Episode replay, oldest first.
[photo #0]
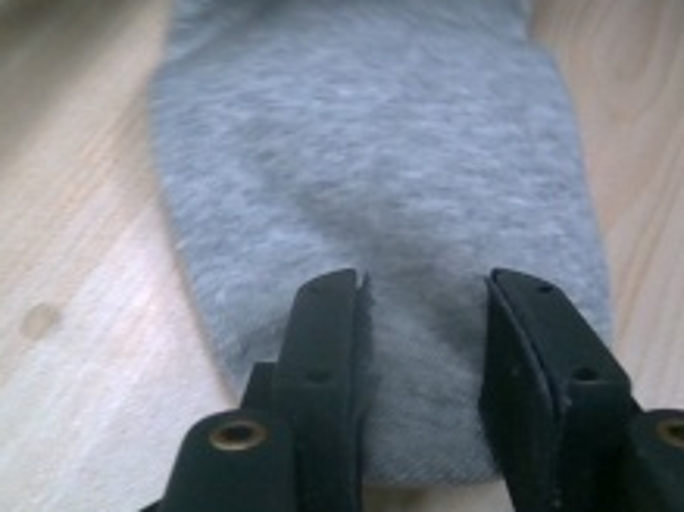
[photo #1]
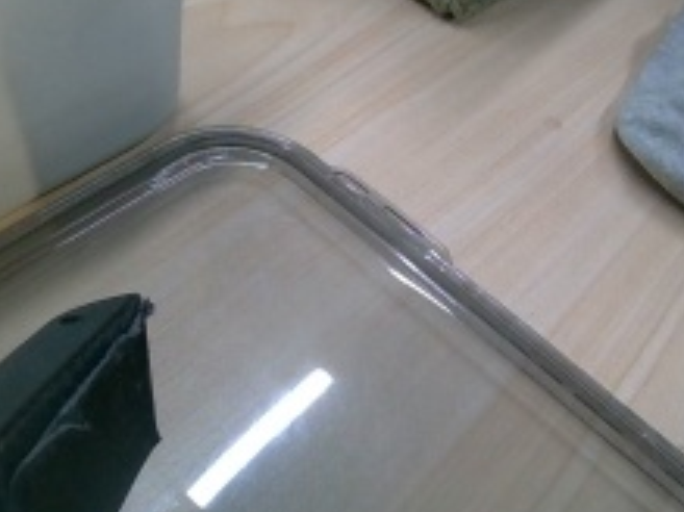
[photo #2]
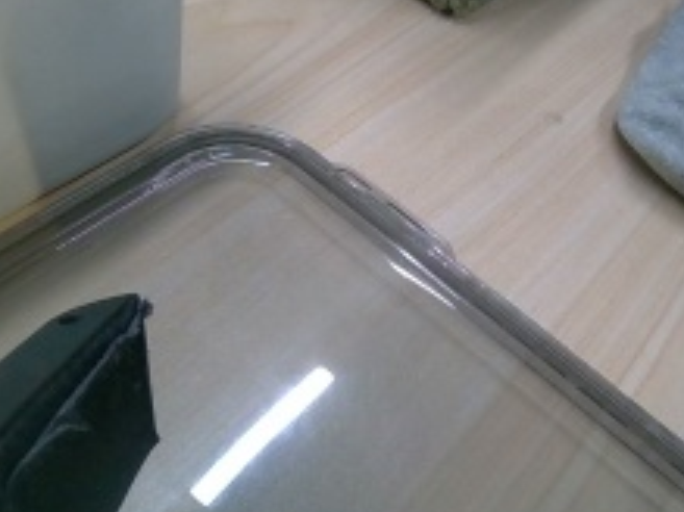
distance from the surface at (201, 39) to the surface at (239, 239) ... 8.1 cm.
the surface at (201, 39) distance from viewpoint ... 21.9 cm.
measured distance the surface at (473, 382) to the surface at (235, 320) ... 5.9 cm.
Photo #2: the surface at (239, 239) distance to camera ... 17.5 cm.
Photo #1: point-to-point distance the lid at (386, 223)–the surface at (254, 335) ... 5.0 cm.
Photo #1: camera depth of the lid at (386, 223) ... 18.5 cm.
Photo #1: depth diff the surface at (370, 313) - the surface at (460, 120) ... -4.8 cm.
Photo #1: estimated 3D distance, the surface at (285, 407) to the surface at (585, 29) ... 19.1 cm.
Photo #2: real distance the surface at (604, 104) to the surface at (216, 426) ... 17.1 cm.
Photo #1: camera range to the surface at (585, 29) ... 25.7 cm.
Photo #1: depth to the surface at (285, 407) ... 15.1 cm.
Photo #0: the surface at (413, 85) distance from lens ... 13.2 cm.
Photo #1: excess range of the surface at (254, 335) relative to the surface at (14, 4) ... 3.4 cm.
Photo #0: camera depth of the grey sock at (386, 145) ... 11.7 cm.
